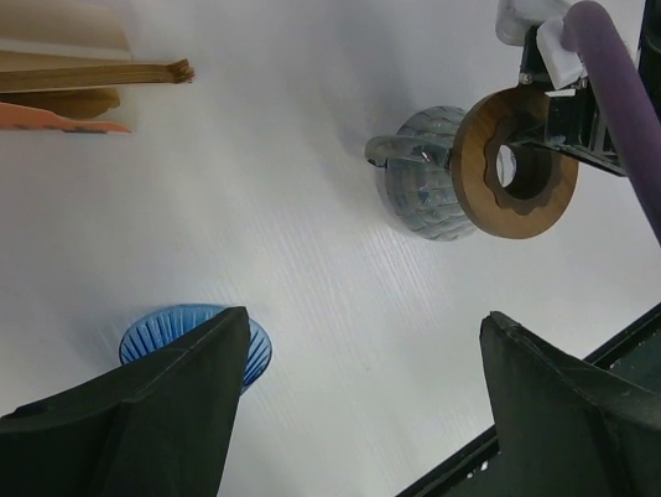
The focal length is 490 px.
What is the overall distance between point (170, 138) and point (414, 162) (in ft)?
0.564

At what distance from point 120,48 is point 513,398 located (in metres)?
0.327

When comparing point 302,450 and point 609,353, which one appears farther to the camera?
point 609,353

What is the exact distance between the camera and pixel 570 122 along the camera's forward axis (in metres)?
0.210

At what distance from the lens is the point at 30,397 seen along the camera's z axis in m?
0.330

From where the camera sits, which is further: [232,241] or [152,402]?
[232,241]

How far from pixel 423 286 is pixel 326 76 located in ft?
0.628

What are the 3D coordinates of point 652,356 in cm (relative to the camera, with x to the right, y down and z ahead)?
(36.8, 12.3, 52.3)

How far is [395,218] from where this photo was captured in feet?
1.329

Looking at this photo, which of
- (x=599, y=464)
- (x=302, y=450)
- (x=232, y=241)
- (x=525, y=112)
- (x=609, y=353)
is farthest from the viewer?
(x=609, y=353)

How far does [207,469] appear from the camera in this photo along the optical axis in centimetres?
11.3

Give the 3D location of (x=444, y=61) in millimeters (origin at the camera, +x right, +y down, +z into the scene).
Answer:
(97, -158, 406)

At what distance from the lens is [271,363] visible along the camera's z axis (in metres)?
0.382

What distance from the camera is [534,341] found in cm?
11.2

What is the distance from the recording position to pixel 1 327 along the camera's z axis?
32.1 cm

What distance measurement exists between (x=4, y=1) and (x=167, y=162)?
0.128 m

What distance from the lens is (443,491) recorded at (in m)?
0.448

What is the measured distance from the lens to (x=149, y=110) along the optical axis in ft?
1.106

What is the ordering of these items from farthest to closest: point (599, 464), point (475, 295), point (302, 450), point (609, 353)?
point (609, 353), point (475, 295), point (302, 450), point (599, 464)

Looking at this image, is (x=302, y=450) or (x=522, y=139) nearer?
(x=522, y=139)

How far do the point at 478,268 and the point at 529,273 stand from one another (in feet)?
0.198

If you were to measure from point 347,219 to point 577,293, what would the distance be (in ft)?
0.873

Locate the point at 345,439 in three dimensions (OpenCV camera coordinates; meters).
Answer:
(0.013, 0.164, 0.410)
